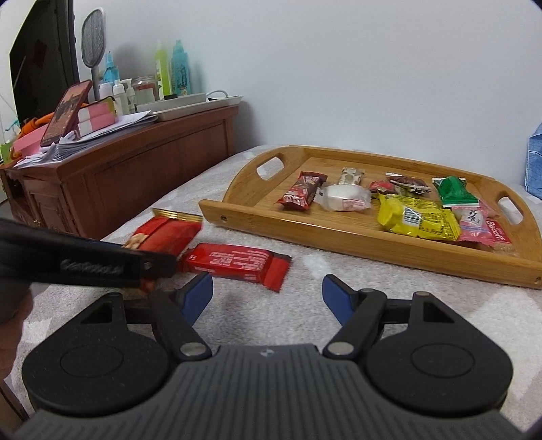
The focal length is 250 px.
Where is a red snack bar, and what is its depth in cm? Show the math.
Position in the image: (260, 266)
Edges: (231, 278), (238, 245)
Span in pixels = √((238 - 231)² + (278 - 245)²) = 34 px
Actual span ≈ 2.8 cm
Depth = focal length × actual span / span in pixels = 250 × 2.8 / 34 = 20.6 cm
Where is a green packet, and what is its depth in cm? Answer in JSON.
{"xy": [452, 191], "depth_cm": 24.1}
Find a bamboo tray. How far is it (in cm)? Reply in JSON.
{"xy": [247, 208], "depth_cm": 24.2}
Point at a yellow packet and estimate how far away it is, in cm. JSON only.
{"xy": [405, 216], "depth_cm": 21.0}
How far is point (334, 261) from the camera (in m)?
0.207
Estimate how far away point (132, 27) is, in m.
0.671
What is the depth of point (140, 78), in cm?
57.1
